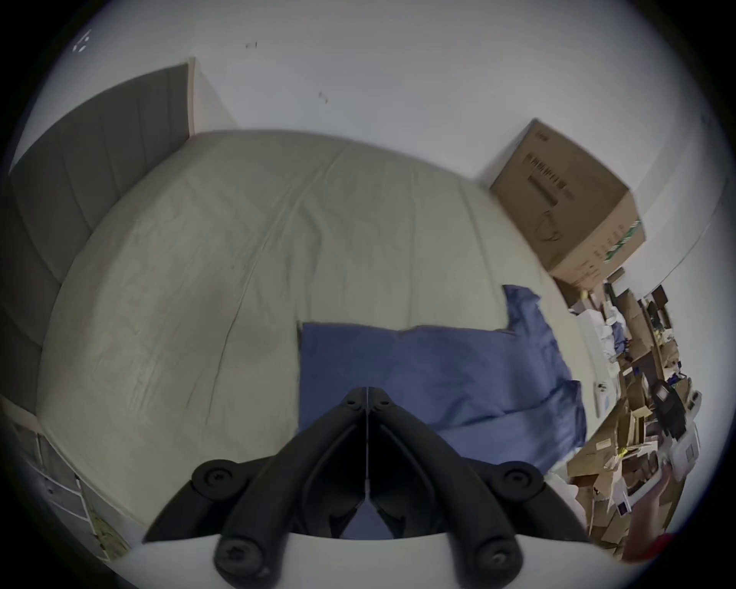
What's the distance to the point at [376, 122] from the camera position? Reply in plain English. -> The estimated depth of the point at [376, 122] from the camera is 0.712m.
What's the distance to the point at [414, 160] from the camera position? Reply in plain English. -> The estimated depth of the point at [414, 160] from the camera is 0.795m.
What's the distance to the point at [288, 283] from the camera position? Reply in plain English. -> The estimated depth of the point at [288, 283] from the camera is 0.315m.
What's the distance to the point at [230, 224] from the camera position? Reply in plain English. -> The estimated depth of the point at [230, 224] from the camera is 0.344m.
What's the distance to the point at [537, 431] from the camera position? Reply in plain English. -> The estimated depth of the point at [537, 431] from the camera is 0.279m.
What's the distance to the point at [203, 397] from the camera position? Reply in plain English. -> The estimated depth of the point at [203, 397] from the camera is 0.196m.
